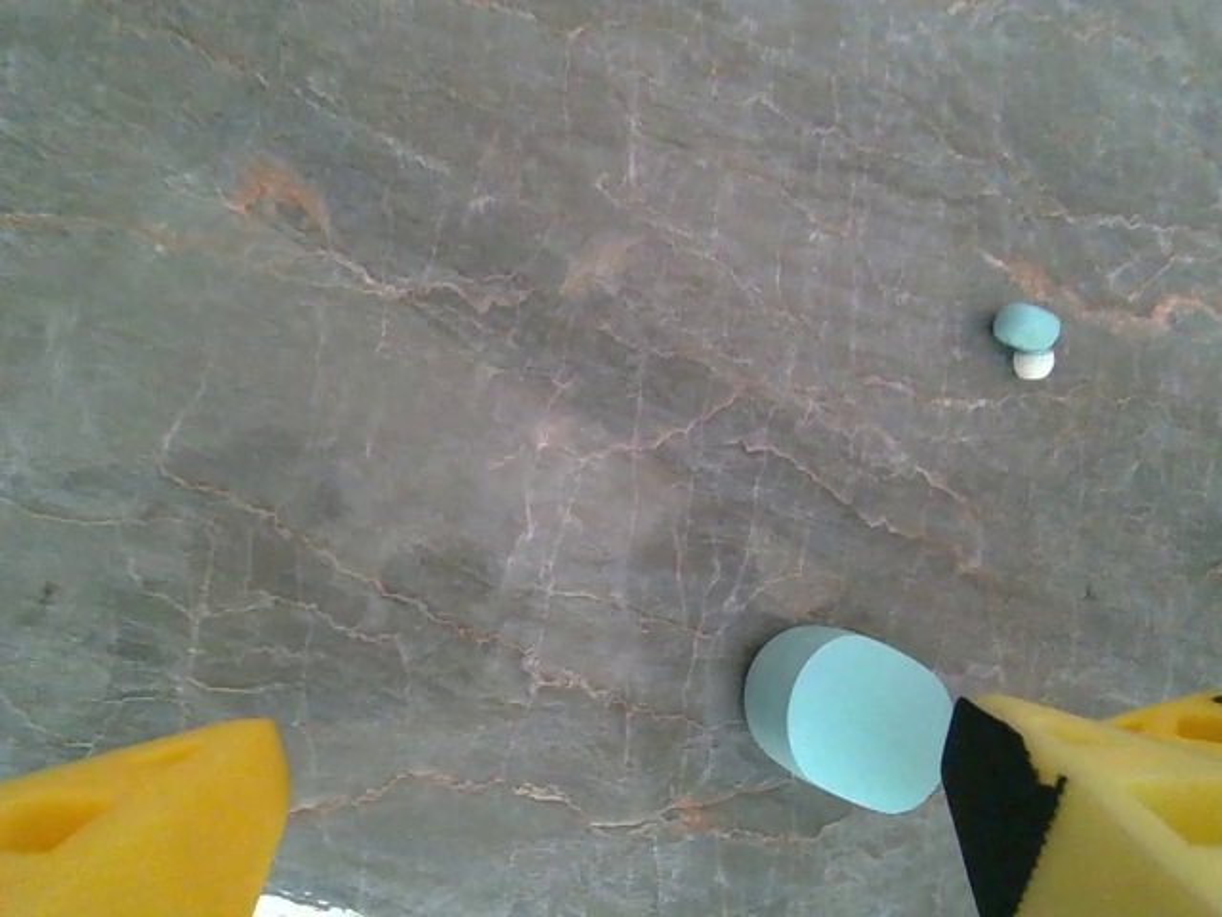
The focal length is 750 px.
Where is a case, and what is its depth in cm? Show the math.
Position in the image: (850, 723)
Edges: (819, 788), (878, 642)
Size in pixels = sqrt((878 - 819)^2 + (788 - 642)^2) = 157 px
Real size: about 3.9 cm
Depth = focal length * real size / size in pixels = 750 * 3.9 / 157 = 18.6 cm
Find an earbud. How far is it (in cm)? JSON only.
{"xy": [1028, 339], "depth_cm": 24.1}
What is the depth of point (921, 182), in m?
0.24
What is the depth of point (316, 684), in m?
0.16
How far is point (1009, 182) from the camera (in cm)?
25.6
